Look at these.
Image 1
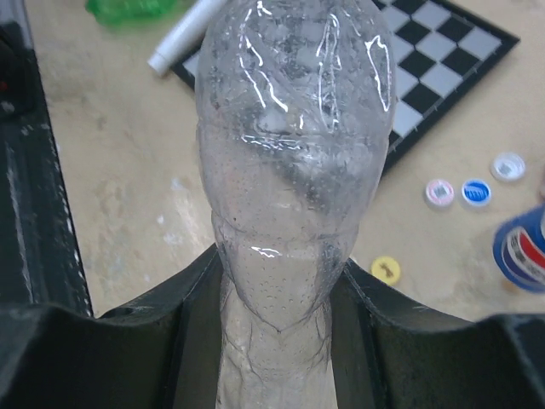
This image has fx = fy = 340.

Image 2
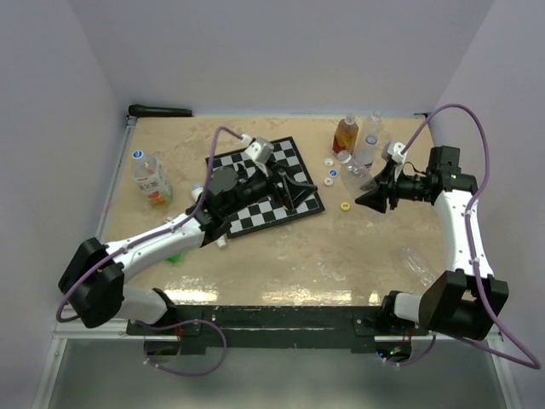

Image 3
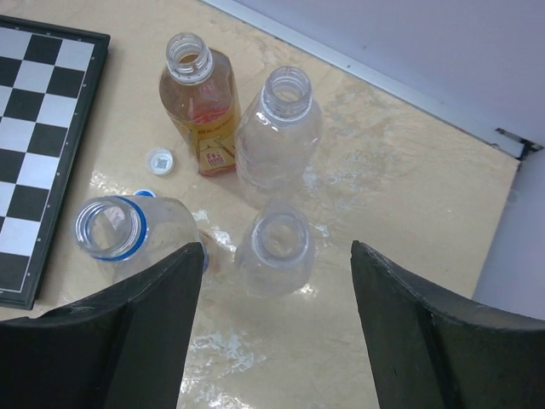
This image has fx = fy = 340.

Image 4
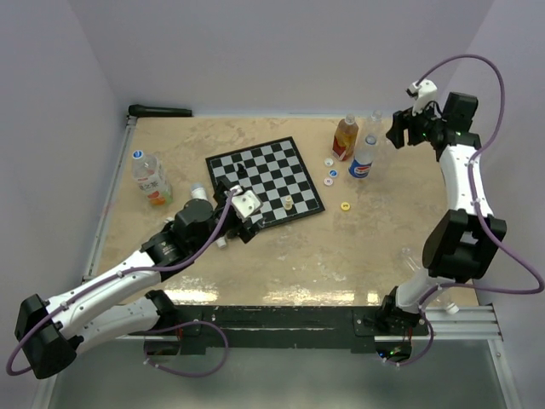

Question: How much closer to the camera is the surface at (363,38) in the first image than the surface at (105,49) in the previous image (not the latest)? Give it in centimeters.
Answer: 31.0 cm

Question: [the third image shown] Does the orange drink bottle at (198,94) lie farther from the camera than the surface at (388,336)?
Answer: Yes

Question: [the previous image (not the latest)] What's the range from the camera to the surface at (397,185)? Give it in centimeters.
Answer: About 40.6 cm

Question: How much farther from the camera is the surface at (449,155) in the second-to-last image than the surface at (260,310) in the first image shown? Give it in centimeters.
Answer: 32.7 cm

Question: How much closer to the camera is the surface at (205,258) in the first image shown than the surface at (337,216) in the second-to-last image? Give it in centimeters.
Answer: 27.2 cm

